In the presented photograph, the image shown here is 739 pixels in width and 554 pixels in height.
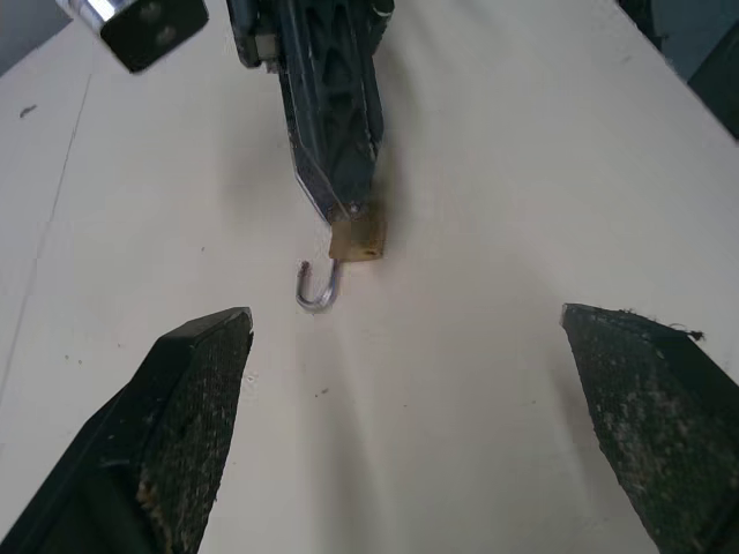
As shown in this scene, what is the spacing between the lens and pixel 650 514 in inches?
2.79

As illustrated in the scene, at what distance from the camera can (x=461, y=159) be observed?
18.8 cm

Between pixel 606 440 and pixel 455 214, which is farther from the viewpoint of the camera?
pixel 455 214

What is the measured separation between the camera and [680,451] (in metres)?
0.065

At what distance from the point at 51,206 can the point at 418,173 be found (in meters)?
0.301

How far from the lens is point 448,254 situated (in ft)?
0.564

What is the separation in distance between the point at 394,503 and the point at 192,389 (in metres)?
0.096

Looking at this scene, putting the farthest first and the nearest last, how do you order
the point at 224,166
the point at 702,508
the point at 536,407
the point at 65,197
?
the point at 65,197, the point at 224,166, the point at 536,407, the point at 702,508

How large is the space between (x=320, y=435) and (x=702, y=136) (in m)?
0.166

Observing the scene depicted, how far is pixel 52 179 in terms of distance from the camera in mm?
362

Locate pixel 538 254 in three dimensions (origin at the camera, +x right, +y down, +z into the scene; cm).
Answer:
(5.8, -0.8, 15.5)

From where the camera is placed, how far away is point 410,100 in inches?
8.55

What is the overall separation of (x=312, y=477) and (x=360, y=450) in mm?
20

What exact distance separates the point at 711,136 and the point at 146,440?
18.2cm

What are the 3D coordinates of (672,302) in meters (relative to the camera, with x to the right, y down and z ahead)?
(0.087, 0.007, 0.130)

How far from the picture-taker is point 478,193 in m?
0.177

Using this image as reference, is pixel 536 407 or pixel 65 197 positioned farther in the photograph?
pixel 65 197

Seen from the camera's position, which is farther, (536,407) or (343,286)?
(343,286)

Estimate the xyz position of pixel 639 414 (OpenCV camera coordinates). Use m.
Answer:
(0.044, 0.022, 0.074)

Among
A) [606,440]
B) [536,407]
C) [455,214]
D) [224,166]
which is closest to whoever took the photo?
[606,440]

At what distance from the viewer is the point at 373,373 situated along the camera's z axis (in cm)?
16.4

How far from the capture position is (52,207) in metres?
0.340

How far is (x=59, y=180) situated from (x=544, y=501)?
1.307 ft
